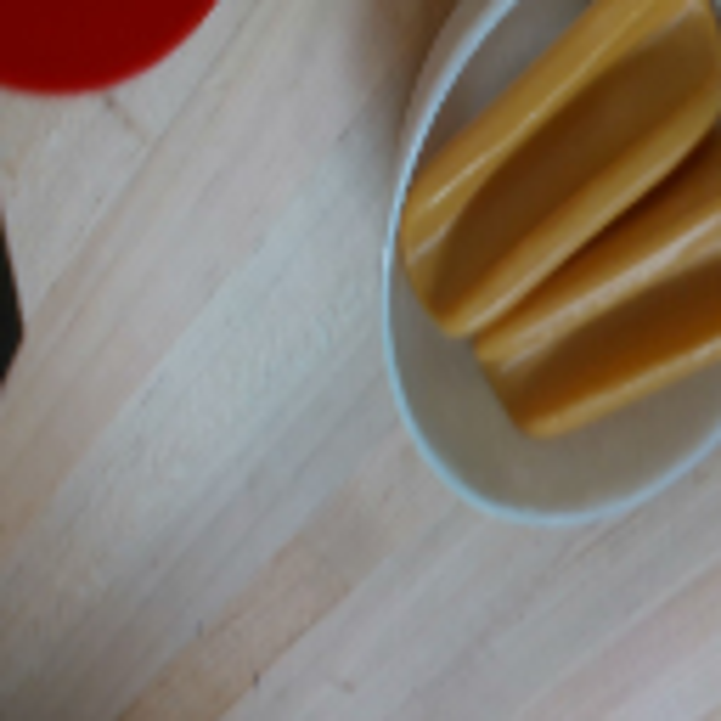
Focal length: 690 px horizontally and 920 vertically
Give an estimate of the distance between the surface at [628, 352] and the surface at [171, 233]. (Unit: meters) Roughly is fine. Answer in JSON. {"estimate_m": 0.12}
I need to know which of the surface at [419, 47] and the surface at [335, 673] is farther from the camera. Answer in JSON. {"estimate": "surface at [335, 673]"}
At what distance from the camera does the surface at [188, 199] appear (meters)? Roughly is fine. Answer in JSON. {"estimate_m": 0.19}
The surface at [171, 233] — depth (meters)? Roughly is fine. Answer in JSON. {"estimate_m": 0.19}
How far back from the lens is the surface at [628, 352] (meters)? Roughly is fine. Answer in JSON. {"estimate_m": 0.18}
